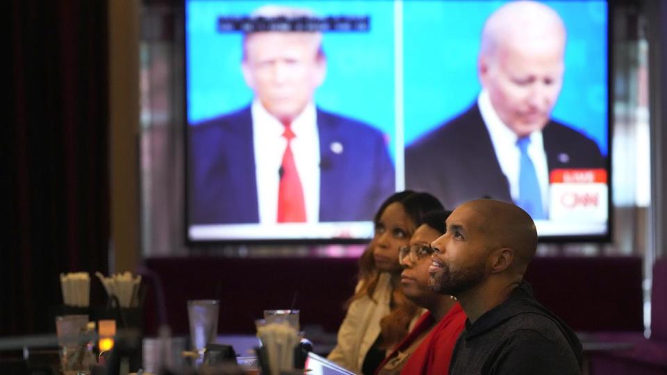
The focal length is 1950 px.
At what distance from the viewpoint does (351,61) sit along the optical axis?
11.5 meters

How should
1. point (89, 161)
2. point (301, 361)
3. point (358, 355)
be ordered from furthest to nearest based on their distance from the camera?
point (89, 161), point (358, 355), point (301, 361)

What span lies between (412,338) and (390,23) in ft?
20.2

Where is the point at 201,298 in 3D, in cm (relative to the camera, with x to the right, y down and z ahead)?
(-75, 63, 1110)

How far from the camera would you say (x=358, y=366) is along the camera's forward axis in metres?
6.66

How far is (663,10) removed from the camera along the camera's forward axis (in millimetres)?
11969

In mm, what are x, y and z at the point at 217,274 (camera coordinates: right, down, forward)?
(-659, 494, 11070)

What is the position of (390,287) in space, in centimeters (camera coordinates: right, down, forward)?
(20, 35, 673)

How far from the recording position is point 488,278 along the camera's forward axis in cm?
398

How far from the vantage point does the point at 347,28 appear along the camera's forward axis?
37.8ft

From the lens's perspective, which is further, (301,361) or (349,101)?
(349,101)

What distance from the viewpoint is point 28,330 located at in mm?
10945

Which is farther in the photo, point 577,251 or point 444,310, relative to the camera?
point 577,251

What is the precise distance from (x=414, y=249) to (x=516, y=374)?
1887mm

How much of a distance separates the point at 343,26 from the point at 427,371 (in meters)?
6.92

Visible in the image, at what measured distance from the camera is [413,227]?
6430 millimetres

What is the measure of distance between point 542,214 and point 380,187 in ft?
3.16

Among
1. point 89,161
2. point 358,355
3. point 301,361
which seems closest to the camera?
point 301,361

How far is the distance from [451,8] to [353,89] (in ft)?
2.44

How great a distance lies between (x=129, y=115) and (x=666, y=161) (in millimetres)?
3267

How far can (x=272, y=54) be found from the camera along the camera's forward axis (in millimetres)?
11516

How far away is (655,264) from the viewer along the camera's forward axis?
359 inches

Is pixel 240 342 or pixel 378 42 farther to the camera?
pixel 378 42
